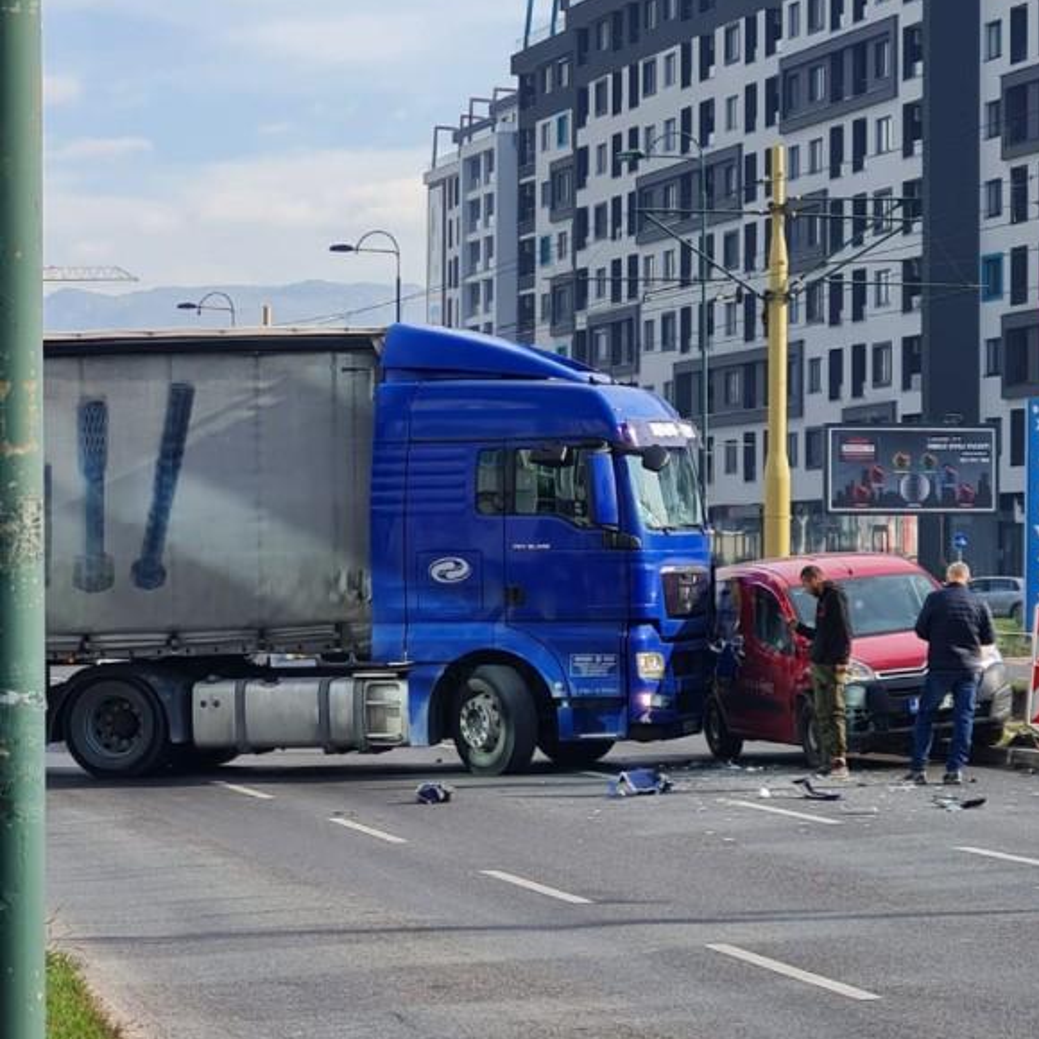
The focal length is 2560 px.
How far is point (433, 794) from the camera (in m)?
20.266
